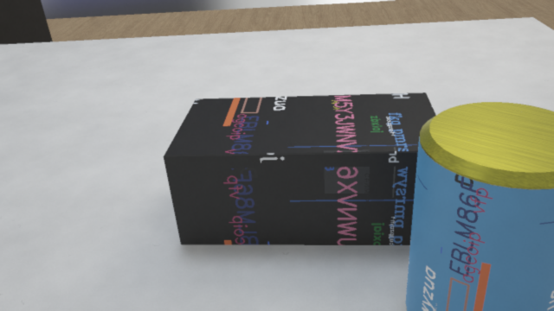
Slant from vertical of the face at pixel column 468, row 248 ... 0 deg
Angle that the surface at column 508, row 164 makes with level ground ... 0 deg
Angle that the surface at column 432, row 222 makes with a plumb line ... 0 deg
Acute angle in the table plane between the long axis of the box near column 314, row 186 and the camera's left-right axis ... 5 deg
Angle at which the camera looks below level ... 29 deg
